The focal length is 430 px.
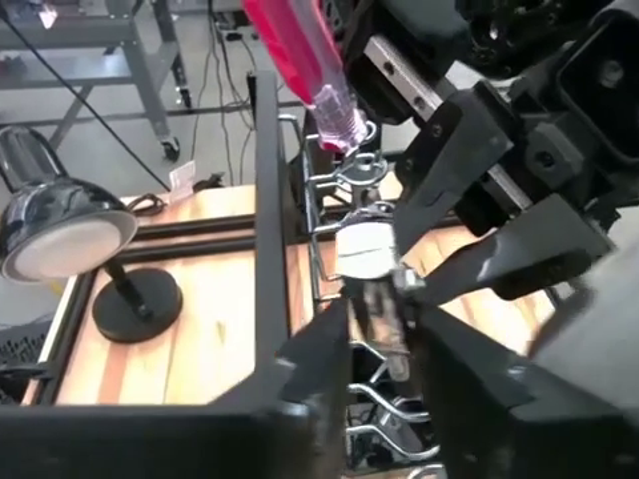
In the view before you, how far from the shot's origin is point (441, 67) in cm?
16.7

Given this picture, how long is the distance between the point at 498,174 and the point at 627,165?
1.65 inches

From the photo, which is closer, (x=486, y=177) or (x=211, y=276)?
(x=486, y=177)

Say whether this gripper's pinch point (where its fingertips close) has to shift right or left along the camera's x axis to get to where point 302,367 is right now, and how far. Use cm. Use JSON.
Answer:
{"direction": "left", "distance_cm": 2.1}

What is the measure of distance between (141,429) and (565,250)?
0.511 feet

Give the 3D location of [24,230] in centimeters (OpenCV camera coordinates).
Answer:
(-29.1, -0.8, 44.5)

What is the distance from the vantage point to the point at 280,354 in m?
0.073

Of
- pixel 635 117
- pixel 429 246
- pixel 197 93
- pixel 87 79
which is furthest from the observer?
pixel 197 93

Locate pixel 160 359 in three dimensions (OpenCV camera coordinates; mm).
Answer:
(-239, 182, 663)

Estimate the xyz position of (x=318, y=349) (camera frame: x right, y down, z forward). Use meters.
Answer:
(0.000, 0.019, 0.075)

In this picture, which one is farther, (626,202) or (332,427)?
(626,202)

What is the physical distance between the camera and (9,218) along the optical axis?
0.454 m

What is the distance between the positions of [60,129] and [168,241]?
2467 millimetres

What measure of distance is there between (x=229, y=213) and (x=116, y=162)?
1965mm

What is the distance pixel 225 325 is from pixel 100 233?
285mm

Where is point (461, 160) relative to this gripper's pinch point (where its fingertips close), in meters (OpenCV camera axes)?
(0.031, -0.047, 0.038)

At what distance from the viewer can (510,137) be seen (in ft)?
0.484

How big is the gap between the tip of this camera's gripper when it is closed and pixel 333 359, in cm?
4.0

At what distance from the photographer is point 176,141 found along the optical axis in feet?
8.714

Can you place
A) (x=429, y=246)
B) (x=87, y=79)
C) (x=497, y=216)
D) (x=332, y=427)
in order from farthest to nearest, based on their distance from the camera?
(x=87, y=79), (x=429, y=246), (x=497, y=216), (x=332, y=427)

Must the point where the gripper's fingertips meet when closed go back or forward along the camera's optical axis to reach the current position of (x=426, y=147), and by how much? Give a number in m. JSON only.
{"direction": "forward", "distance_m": 0.051}

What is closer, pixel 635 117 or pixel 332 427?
pixel 332 427

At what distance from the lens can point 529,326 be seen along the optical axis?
629mm

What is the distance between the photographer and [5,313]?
195.5 cm

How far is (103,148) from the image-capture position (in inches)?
106.16

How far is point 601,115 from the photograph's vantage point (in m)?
0.138

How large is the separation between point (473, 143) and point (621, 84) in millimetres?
48
